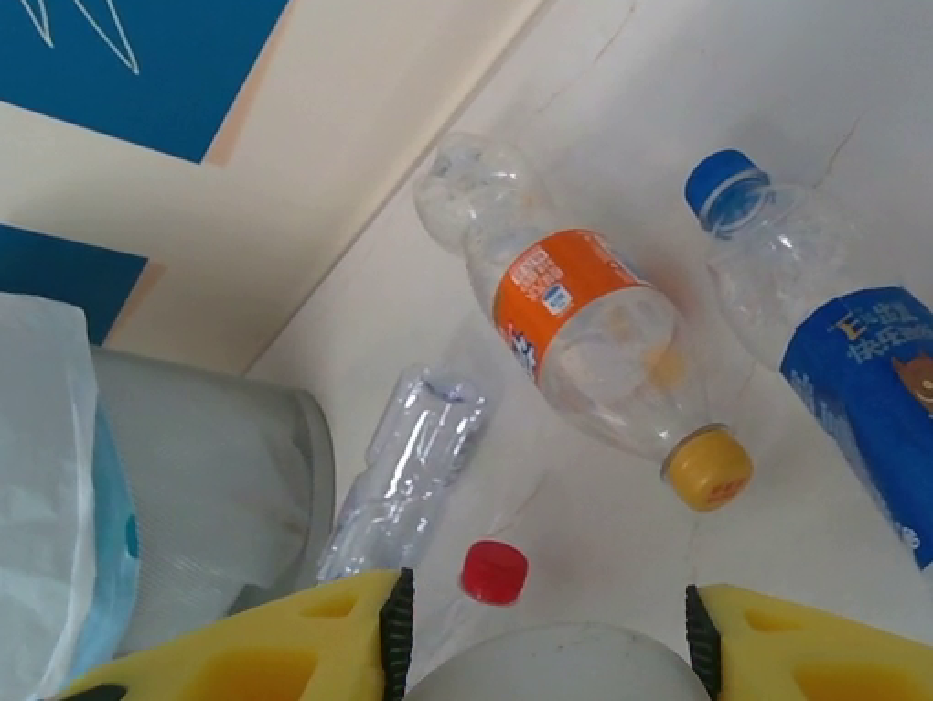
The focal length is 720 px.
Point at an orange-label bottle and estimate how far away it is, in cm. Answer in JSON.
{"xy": [566, 269], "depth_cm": 31.0}
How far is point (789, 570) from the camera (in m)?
0.278
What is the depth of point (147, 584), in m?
0.457
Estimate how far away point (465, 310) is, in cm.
47.3
